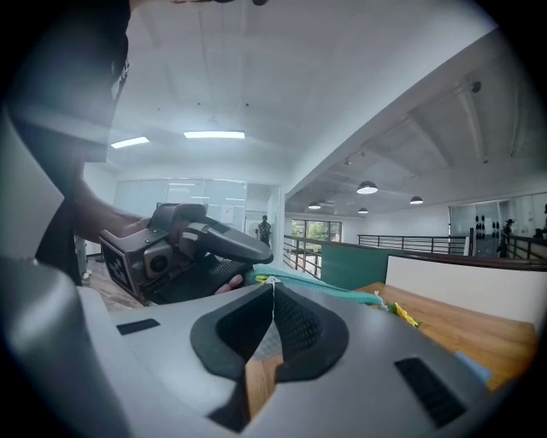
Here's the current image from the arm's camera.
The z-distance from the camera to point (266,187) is 3.46 m.
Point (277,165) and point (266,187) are 0.68 m apart.
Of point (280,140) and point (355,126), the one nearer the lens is point (355,126).
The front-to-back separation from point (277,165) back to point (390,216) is 1.05 m.
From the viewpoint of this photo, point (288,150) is 3.17 m away.
